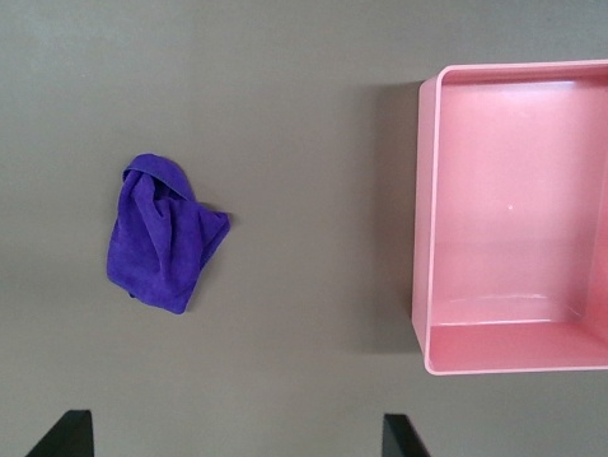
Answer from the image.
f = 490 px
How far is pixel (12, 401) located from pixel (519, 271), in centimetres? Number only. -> 69.8
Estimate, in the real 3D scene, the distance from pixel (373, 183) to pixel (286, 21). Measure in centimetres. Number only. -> 20.7
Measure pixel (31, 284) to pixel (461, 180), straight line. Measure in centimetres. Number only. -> 55.0
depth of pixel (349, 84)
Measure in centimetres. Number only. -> 56.3
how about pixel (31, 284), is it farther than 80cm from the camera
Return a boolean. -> False
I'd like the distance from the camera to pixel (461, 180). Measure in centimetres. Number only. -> 59.2
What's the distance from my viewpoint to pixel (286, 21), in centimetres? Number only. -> 54.3
